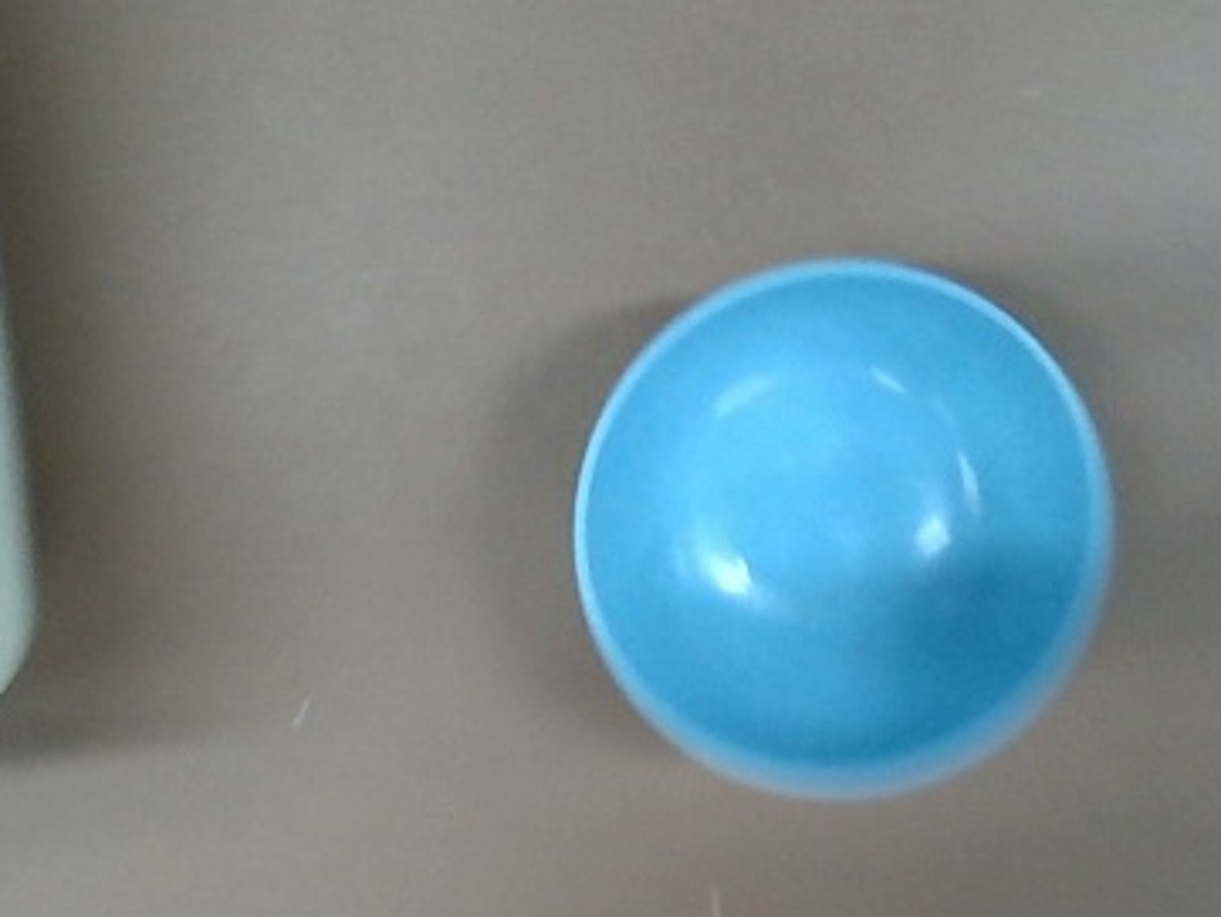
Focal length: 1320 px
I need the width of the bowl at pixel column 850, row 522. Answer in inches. 5.5 inches
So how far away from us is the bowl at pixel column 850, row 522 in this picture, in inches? 14.5 inches
